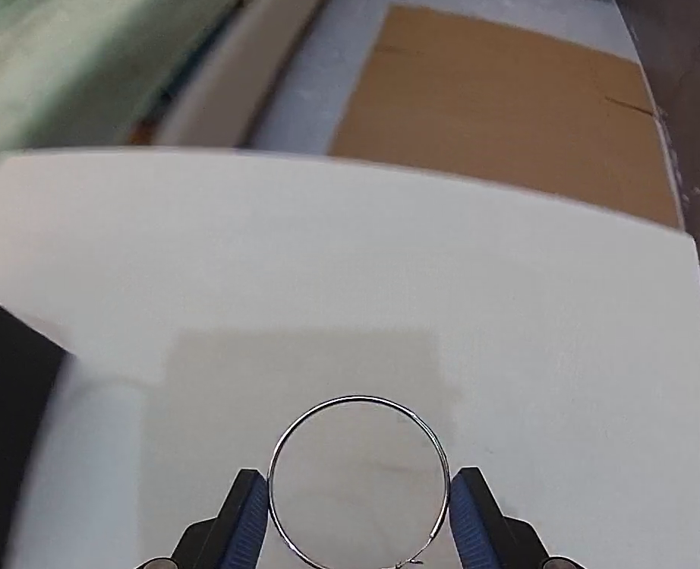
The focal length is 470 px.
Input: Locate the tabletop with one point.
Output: column 273, row 266
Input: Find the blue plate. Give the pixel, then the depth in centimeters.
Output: blue plate not found
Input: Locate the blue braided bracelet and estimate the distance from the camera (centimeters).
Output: no blue braided bracelet in view
